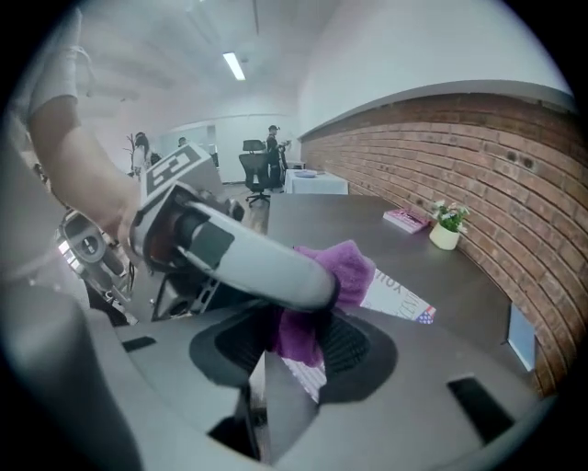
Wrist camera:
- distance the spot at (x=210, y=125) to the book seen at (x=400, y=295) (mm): 5152
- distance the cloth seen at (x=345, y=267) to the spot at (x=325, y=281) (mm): 17
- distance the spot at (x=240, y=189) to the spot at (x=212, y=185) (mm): 3920
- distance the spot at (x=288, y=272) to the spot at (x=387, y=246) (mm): 452
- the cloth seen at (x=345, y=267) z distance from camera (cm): 8
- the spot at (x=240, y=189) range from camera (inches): 142
